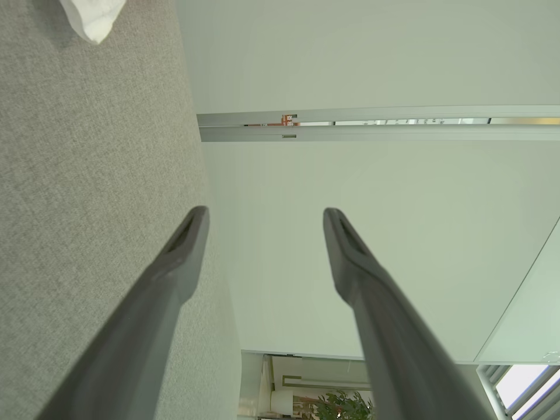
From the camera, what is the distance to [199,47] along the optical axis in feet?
1.97

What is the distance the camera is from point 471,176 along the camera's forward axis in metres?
0.72

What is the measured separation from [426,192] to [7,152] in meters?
0.81

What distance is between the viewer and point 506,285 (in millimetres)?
920

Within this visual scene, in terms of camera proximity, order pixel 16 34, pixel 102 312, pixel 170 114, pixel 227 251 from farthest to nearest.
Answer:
1. pixel 227 251
2. pixel 170 114
3. pixel 102 312
4. pixel 16 34

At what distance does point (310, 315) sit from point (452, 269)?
48.6 centimetres

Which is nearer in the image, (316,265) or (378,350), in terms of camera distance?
(378,350)

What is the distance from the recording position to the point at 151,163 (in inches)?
9.43

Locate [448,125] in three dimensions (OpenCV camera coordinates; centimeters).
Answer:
(37.6, -19.0, 65.5)

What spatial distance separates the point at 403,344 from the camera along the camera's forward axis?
0.07 m

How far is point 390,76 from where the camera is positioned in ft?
2.01

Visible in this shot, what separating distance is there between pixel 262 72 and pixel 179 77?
369mm

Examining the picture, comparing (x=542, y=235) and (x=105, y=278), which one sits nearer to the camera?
(x=105, y=278)

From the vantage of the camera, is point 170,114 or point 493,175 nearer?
point 170,114

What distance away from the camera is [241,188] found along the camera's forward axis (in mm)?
787

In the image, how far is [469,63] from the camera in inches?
23.03

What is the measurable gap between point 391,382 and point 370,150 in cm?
69.6

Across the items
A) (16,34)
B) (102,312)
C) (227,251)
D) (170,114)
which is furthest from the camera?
(227,251)

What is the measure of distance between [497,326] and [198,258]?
1.28 m

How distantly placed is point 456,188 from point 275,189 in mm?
458

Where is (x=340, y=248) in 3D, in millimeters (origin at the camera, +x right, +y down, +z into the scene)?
(18, 12, 90)

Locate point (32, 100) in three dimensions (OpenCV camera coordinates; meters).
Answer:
(-0.123, -0.055, 0.127)

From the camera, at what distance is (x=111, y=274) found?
0.19m
